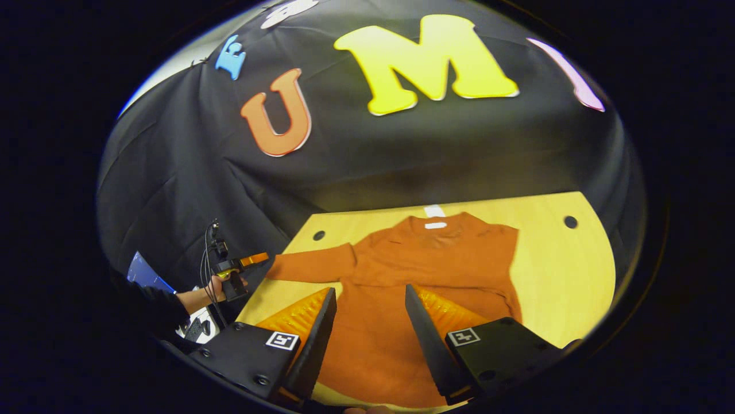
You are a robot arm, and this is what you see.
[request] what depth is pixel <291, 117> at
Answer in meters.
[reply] 0.45 meters from the camera.
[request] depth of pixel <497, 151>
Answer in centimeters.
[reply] 35 centimeters or so.
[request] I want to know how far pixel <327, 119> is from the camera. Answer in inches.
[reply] Around 17 inches.
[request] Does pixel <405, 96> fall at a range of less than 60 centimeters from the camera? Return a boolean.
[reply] true
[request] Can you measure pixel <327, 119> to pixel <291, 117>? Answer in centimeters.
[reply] My estimate is 12 centimeters.
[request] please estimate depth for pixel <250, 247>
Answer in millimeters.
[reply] 828 millimeters.
